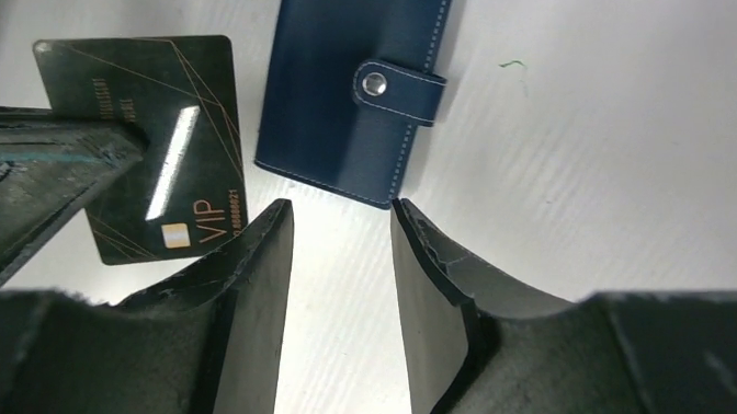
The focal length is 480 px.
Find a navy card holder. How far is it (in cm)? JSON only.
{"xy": [355, 89], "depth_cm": 19.8}
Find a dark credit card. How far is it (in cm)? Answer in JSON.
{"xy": [151, 81], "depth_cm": 13.9}
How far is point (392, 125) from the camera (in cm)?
20.5
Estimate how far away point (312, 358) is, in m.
0.26
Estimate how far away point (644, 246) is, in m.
0.20
